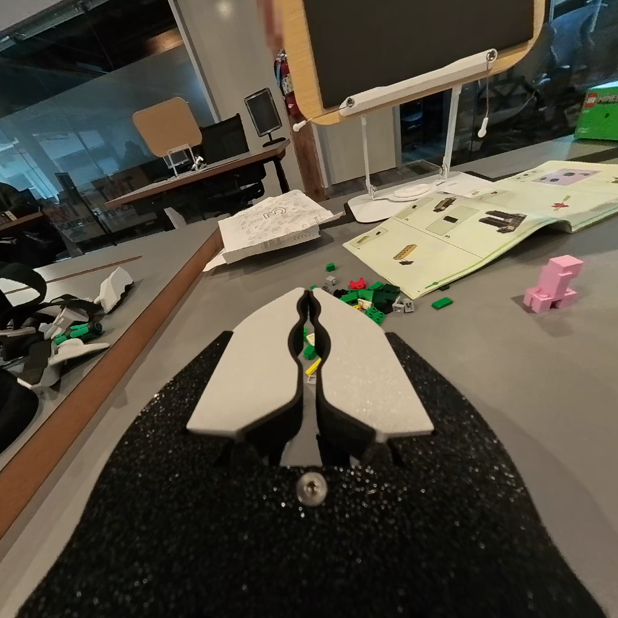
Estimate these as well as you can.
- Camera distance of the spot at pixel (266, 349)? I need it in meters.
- Approx. 0.09 m.
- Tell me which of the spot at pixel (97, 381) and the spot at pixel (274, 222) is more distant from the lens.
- The spot at pixel (274, 222).
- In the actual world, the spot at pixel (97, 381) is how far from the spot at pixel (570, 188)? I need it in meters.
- Approx. 0.60 m.
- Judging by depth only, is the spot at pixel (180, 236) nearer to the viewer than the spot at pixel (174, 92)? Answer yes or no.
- Yes.
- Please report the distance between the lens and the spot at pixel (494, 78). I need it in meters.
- Approx. 2.88 m.
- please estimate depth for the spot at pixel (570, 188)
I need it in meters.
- Approx. 0.34 m.
